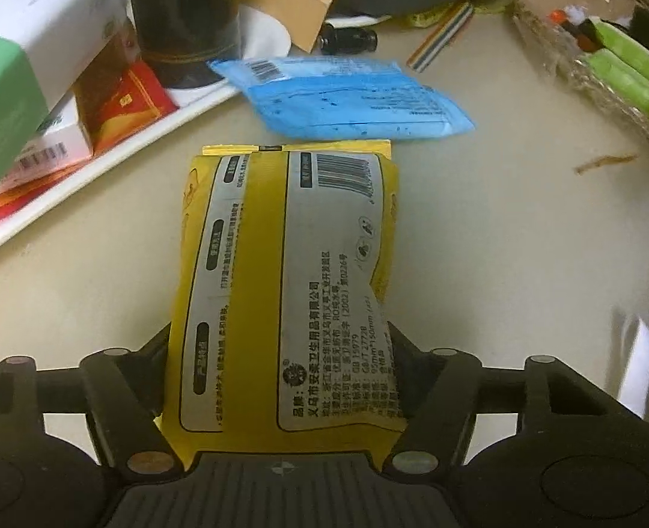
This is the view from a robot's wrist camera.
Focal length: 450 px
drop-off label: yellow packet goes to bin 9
### Give me the range from the camera to pixel (635, 275).
~19.9 cm

### Distance of the beige tabletop at (496, 248) from the lens?
~20.2 cm

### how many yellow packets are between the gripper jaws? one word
One

### How far does pixel (1, 120) lie from the point of view of this shot?
~13.9 cm

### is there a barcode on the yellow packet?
Yes, there's a barcode near its top edge.

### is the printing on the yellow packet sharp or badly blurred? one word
Sharp

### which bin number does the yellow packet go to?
Bin 9

### Checking: how far is pixel (146, 205) from my camera right now?
~19.7 cm

